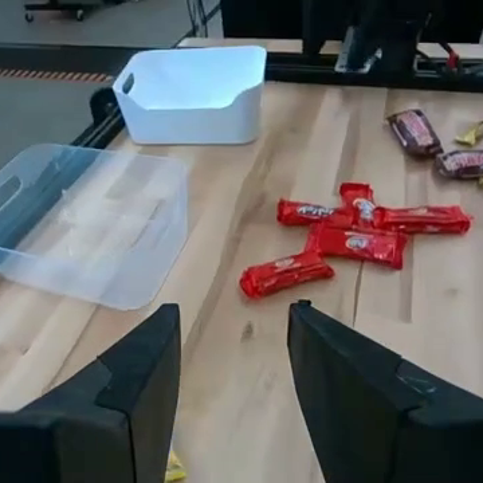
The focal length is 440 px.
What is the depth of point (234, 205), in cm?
49.5
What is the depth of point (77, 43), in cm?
353.3
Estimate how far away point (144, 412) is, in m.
0.066
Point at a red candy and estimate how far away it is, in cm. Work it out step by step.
Pixel: (264, 279)
Opposite edges: (240, 286), (324, 262)
Apparent span = sqrt((324 - 240)^2 + (286 - 262)^2) = 87 px
True span ≈ 8.0 cm
Depth = focal length * true span / apparent span = 440 * 8.0 / 87 = 40.5 cm
